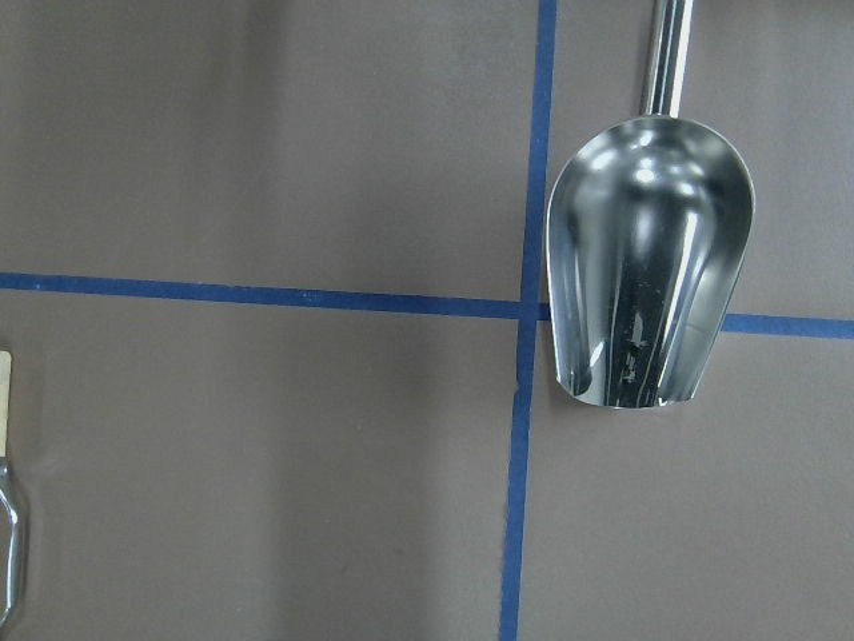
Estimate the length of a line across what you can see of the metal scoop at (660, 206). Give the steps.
Actual span ≈ 9.5 cm
Endpoints: (553, 183), (750, 227)
Span in pixels = sqrt((750 - 553)^2 + (227 - 183)^2) = 202 px
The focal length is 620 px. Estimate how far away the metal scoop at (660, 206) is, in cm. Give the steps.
Depth = focal length * actual span / span in pixels = 620 * 9.5 / 202 = 29.2 cm
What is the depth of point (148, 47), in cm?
36.5
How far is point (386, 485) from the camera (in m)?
0.347
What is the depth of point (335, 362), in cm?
35.1
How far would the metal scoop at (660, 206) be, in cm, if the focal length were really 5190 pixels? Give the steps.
Depth = focal length * actual span / span in pixels = 5190 * 9.5 / 202 = 244.1 cm
